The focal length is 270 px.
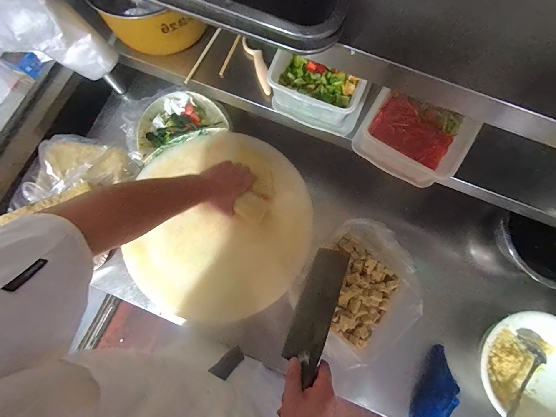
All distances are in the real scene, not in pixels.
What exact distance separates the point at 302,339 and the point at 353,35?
55.8cm

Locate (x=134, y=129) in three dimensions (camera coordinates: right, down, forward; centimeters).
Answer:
(-37.2, -20.6, 71.1)

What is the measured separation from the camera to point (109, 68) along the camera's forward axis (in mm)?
603

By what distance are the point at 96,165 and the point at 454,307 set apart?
1070 mm

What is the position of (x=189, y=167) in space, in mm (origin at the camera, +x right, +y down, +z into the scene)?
(-221, -104, 687)

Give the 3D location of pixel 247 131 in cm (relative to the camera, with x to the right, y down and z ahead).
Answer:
(-8.9, -22.9, 81.5)

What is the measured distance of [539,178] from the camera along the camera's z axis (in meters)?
0.564

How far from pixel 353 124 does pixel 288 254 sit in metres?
0.326

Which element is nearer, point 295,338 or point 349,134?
point 295,338

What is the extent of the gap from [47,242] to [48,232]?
0.58 inches

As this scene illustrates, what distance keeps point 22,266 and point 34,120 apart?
0.651 meters

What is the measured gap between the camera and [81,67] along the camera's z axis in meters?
0.572

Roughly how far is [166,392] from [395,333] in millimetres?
430

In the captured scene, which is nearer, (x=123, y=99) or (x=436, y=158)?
(x=436, y=158)

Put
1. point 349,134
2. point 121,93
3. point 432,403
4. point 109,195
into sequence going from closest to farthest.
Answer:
point 109,195, point 349,134, point 432,403, point 121,93

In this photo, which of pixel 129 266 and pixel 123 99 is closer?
pixel 129 266

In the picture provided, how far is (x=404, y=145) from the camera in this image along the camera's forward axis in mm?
524

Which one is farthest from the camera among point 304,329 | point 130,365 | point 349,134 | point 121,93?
point 121,93

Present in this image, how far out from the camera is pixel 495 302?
743 mm

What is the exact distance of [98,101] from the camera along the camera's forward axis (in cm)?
79.1

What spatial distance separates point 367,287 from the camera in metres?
0.668

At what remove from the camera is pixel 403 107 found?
0.532 m

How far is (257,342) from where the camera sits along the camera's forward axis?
2.389 feet
